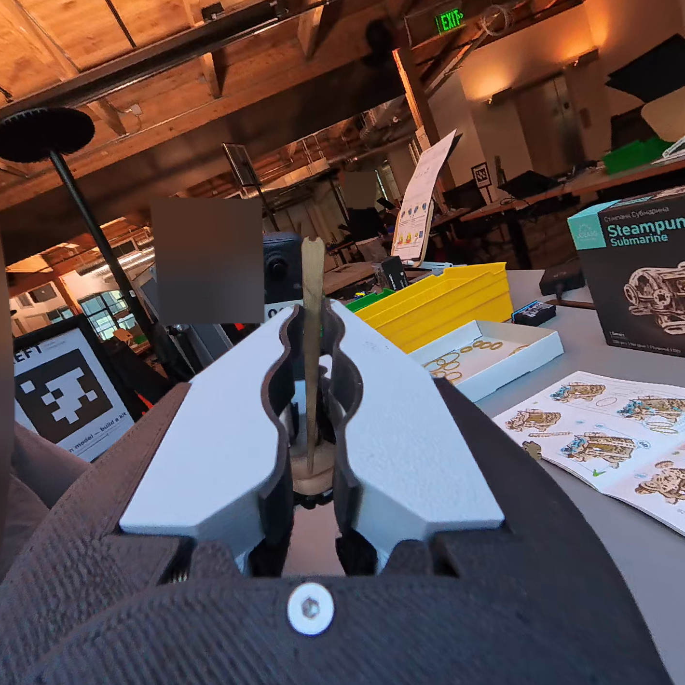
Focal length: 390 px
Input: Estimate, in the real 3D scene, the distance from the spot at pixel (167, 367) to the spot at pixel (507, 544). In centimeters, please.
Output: roughly 141.0 cm
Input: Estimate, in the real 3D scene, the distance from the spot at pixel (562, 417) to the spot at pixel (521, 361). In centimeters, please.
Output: roughly 12.0 cm
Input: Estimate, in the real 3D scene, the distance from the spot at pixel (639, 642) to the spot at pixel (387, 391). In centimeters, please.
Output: roughly 5.6 cm
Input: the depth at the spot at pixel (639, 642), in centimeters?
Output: roughly 5.4 cm
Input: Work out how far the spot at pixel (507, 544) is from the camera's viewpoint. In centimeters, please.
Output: roughly 6.3 cm
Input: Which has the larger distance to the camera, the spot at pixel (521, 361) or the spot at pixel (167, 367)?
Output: the spot at pixel (167, 367)
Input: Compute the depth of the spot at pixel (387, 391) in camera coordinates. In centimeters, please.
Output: roughly 9.3 cm
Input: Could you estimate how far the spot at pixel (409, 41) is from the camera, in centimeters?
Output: roughly 502.6 cm
